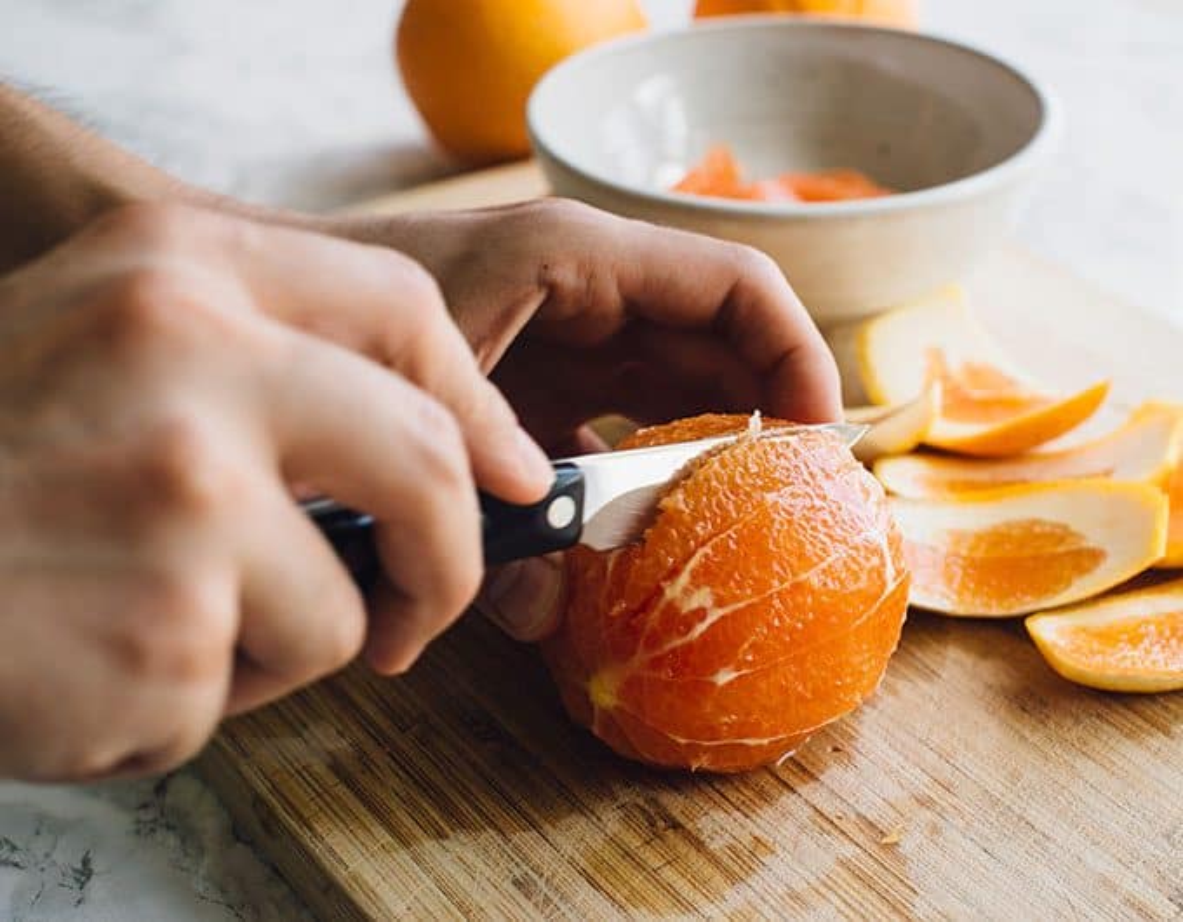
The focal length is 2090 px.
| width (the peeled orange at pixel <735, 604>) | 68 mm |
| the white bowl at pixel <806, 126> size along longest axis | 142 mm |
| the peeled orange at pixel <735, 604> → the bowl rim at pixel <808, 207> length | 129 mm |
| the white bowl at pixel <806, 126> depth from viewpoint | 614 mm |
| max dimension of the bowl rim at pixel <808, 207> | 128 mm |
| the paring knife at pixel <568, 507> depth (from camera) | 391 mm |
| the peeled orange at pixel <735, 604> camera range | 408 mm |
